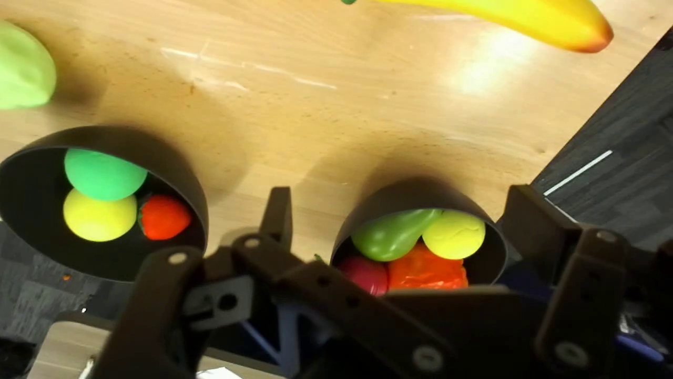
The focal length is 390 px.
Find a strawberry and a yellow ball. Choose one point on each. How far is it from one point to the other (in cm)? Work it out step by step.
Strawberry: pixel (163, 216), depth: about 35.9 cm
Yellow ball: pixel (100, 216), depth: about 33.2 cm
Difference across the image: about 4.3 cm
Depth difference = 35.9 - 33.2 = 2.7 cm
Straight-line distance = sqrt(difference across the image^2 + depth difference^2) = sqrt(4.3^2 + 2.7^2) = 5.1 cm
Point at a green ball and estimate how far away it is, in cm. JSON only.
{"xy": [105, 173], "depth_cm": 30.3}
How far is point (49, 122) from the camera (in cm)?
34.1
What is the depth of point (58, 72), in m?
0.311
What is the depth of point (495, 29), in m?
0.277
